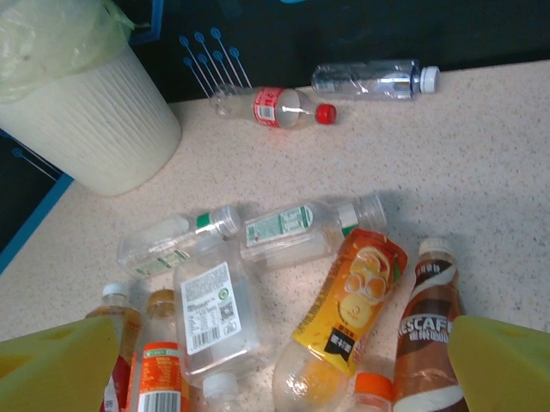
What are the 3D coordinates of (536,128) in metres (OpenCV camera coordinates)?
(0.301, -0.094, 0.384)

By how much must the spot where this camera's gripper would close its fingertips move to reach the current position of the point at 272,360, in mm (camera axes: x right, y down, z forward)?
(-5, 121, 250)

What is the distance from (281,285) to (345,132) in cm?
24.7

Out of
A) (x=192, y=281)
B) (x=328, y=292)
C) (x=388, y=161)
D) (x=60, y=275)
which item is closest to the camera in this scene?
(x=328, y=292)

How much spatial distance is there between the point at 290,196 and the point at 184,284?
0.594 feet

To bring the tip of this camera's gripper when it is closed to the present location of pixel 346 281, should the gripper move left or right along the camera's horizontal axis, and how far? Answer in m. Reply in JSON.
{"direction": "right", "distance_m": 0.061}

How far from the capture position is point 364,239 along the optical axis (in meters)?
0.314

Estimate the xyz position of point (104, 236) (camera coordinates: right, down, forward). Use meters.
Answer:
(-0.291, 0.046, 0.566)

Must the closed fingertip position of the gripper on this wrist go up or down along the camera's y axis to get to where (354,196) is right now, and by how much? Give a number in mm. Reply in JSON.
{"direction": "up", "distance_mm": 51}

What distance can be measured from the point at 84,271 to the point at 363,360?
1.464 feet

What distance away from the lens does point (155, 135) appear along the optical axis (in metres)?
0.584

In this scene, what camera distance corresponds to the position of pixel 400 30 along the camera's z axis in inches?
18.75

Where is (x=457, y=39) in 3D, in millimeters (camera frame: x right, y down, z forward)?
(252, -236, 462)

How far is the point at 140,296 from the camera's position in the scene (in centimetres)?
45.9

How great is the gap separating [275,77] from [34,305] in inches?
21.90

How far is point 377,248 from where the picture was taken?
0.999ft

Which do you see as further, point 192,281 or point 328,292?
point 192,281

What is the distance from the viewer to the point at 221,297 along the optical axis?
350 millimetres

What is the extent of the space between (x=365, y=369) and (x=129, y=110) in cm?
49.1

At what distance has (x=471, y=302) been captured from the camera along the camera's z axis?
30.6cm

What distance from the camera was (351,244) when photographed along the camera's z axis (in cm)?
31.8

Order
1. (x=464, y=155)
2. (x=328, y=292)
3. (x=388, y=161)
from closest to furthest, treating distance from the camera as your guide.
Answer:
(x=328, y=292), (x=464, y=155), (x=388, y=161)

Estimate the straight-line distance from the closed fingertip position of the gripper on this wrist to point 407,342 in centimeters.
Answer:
20.7

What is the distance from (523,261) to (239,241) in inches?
11.11

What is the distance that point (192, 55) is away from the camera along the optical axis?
0.632m

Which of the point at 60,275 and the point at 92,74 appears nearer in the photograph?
the point at 92,74

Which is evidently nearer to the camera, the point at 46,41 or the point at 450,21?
the point at 46,41
